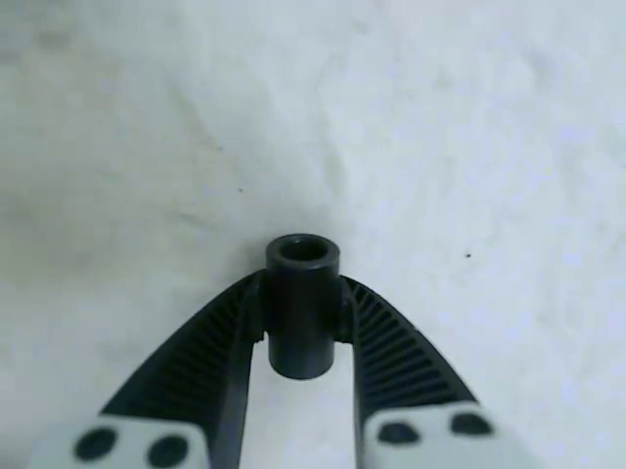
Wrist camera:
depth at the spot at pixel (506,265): 134 millimeters
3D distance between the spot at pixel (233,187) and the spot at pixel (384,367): 63 millimeters
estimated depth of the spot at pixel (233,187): 122 millimeters
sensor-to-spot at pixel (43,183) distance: 120 millimeters
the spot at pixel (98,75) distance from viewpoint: 112 millimeters
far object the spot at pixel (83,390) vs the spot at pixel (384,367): the spot at pixel (83,390)
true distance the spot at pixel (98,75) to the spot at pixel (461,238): 108 millimeters
